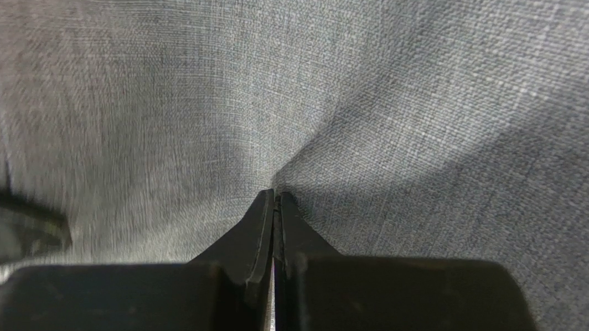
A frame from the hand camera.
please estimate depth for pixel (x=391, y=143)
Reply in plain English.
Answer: Approximately 10.6 centimetres.
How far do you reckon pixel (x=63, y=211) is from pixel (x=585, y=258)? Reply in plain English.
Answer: Close to 13.9 centimetres.
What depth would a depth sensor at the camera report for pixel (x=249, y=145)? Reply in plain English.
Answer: It's about 14.6 centimetres away.
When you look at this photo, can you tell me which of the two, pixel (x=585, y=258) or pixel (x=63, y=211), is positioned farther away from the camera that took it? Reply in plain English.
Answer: Pixel (x=63, y=211) is further away.
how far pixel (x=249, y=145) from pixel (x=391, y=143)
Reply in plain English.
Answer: It's about 6.1 centimetres.
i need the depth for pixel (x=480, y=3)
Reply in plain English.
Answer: It's 8.0 centimetres away.
